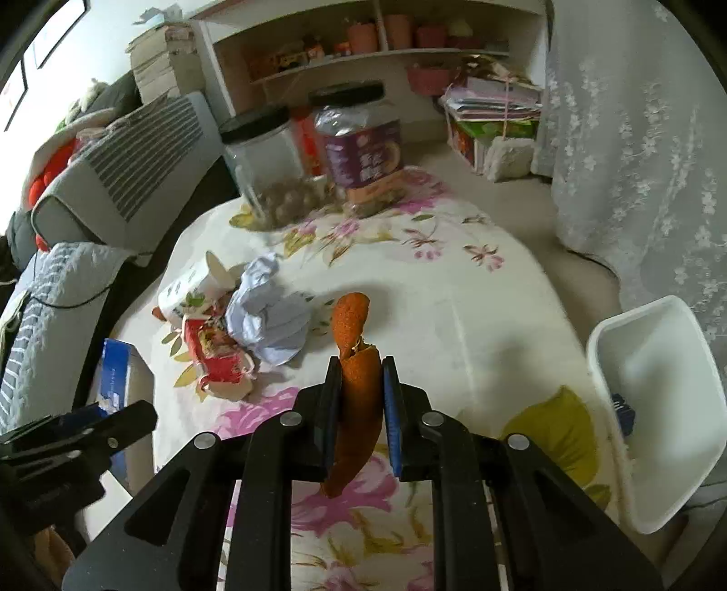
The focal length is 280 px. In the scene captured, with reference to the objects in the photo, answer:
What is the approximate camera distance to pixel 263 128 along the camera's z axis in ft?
0.87

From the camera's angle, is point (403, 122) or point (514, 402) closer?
point (514, 402)

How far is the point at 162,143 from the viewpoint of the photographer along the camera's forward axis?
0.55 metres

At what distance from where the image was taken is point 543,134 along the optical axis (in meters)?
0.64

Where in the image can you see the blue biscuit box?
(113, 377)

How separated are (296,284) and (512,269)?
0.23 meters

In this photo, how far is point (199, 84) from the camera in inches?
27.32

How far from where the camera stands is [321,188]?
38.0cm

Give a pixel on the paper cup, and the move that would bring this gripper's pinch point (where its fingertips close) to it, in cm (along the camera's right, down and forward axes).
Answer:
(196, 286), offset (-16.9, -4.7, 11.5)

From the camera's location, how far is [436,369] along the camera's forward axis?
213mm

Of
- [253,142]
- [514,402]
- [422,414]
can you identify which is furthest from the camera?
[253,142]

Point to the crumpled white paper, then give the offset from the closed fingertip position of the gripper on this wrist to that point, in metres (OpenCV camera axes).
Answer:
(268,313), offset (-0.075, -0.024, 0.082)

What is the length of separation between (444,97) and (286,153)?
0.75m

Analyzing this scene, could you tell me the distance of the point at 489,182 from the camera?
0.82 meters

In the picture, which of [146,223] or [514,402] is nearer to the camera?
[514,402]

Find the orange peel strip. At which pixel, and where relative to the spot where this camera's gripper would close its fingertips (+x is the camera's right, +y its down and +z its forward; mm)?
(357, 363), offset (-4, -11, -24)

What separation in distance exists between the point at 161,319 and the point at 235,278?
12.4cm

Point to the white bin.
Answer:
(654, 363)

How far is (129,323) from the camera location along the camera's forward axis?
1.058ft

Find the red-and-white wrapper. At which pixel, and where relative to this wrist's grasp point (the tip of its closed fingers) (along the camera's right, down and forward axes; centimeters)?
(218, 355), offset (-12.2, 1.2, 7.9)

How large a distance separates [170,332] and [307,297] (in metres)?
0.19

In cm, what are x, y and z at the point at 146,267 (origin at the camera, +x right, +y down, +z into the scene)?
(-49.7, -6.9, 49.9)

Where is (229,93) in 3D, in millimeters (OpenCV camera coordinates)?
(-381, -578, 571)
